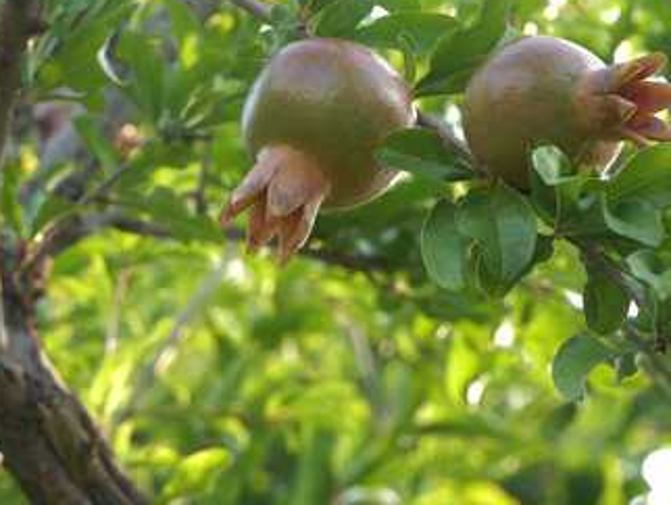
1. Planning a pinch grasp: is the pomegranate calyx near 280,199 narrower than the 0.064 meters finger gap? Answer yes or no.
Yes.
2. From this vantage point, how far off is the ripe pomegranate near 561,105? Tell me briefly.
0.799 meters, roughly.
3. What is the depth value of the green leaf near 488,19? Answer in a sentence.
I'd say 0.864 meters.
